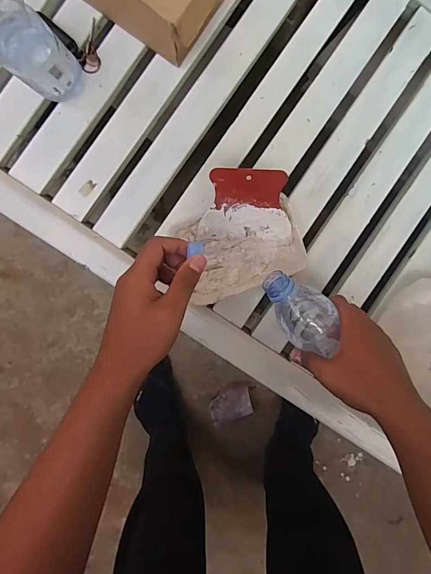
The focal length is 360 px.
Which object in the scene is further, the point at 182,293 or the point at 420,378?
the point at 420,378

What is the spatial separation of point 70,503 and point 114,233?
12.34 inches

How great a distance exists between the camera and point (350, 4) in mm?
449

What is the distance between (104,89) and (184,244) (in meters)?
0.283

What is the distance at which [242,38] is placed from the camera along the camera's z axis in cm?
45.4

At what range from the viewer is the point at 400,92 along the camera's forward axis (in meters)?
0.465

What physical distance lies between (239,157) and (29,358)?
0.782 m

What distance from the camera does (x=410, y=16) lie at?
452mm

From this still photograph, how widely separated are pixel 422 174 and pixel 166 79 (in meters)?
0.394

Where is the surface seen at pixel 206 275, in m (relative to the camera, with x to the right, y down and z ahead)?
(-0.011, -0.019, 0.486)

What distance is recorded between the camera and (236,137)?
1.556 feet

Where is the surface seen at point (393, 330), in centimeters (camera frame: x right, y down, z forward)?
(24.8, 5.8, 48.6)

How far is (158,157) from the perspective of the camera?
0.484m

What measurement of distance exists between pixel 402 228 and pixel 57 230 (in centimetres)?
48.4

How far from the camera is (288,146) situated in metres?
0.476

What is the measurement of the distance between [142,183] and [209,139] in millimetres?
113

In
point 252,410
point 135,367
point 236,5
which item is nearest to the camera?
point 135,367

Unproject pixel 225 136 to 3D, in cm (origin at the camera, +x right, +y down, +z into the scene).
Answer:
(1.4, -21.3, 47.5)

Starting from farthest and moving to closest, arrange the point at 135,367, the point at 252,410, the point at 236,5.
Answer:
1. the point at 252,410
2. the point at 236,5
3. the point at 135,367

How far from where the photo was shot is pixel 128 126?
0.477 meters

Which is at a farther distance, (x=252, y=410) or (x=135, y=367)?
(x=252, y=410)

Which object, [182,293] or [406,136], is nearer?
[182,293]

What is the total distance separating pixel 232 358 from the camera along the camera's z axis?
0.512 metres
